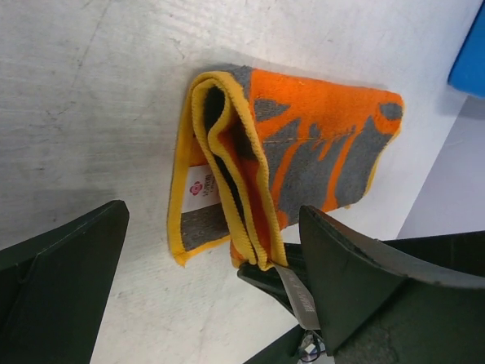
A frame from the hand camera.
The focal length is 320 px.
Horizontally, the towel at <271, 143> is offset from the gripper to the right.
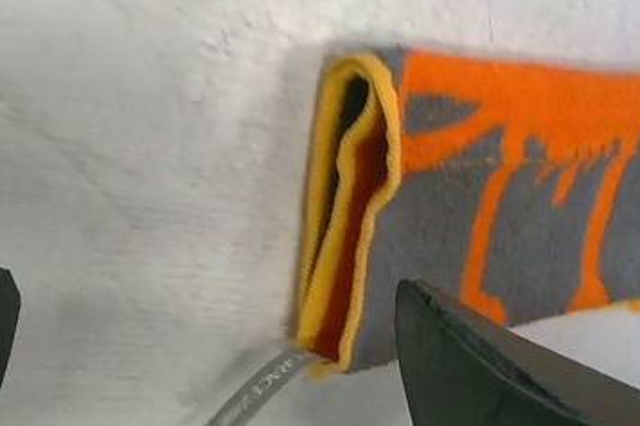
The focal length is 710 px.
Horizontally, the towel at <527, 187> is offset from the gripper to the right.
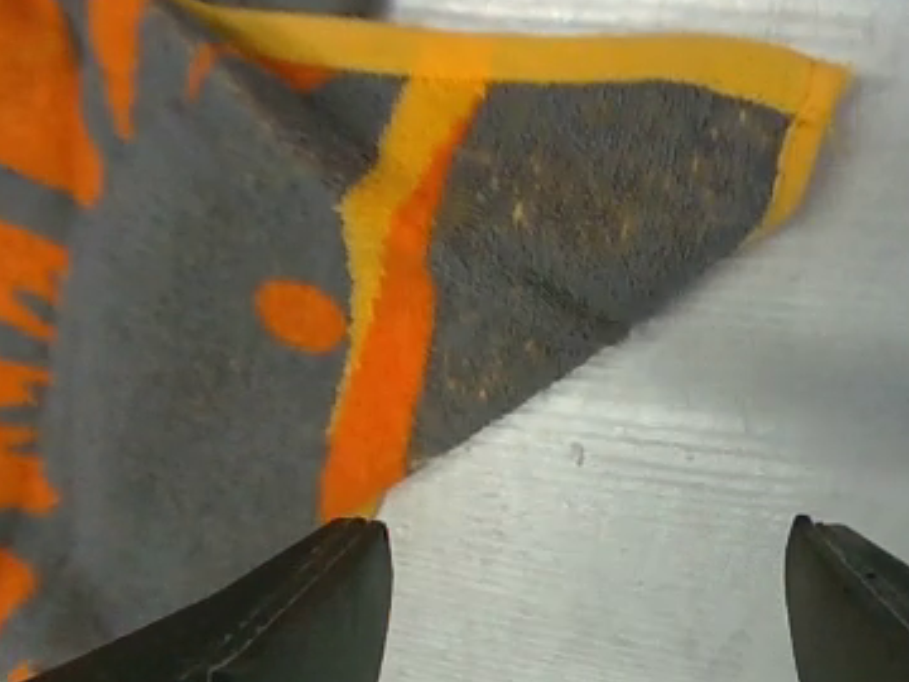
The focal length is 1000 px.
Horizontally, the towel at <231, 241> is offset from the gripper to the left.
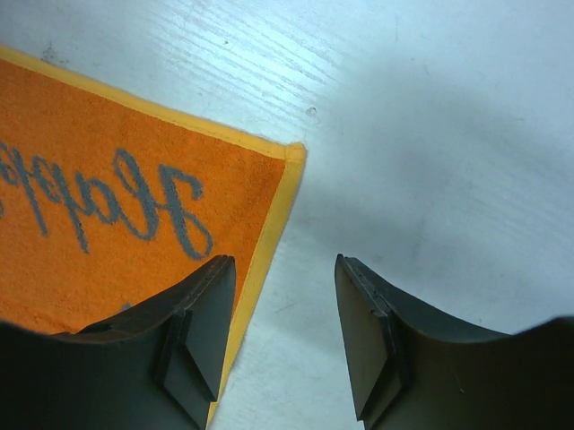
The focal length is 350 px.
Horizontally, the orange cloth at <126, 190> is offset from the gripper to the left.
